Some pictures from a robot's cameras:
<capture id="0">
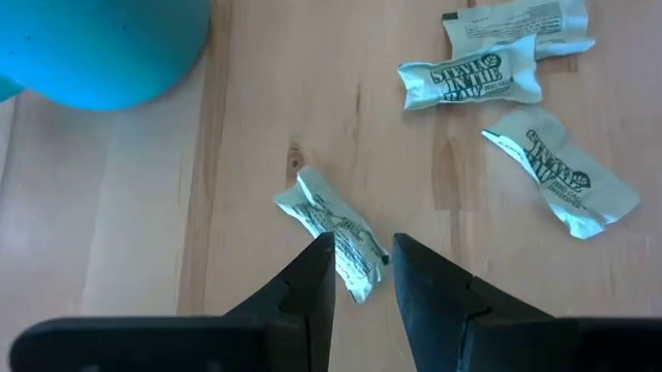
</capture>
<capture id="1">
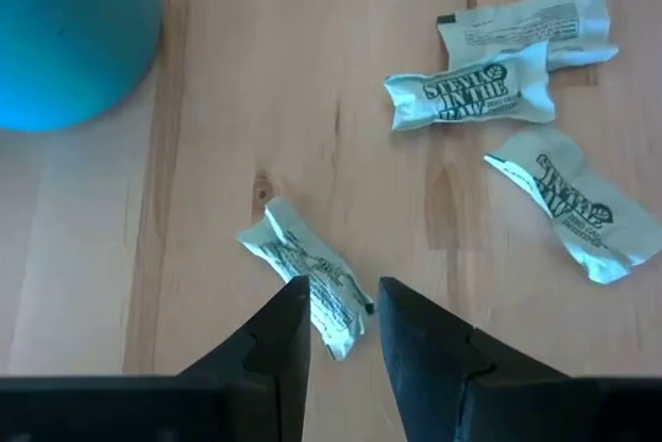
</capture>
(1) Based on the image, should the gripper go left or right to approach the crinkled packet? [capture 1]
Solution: Right.
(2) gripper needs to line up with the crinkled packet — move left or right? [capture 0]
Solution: Right.
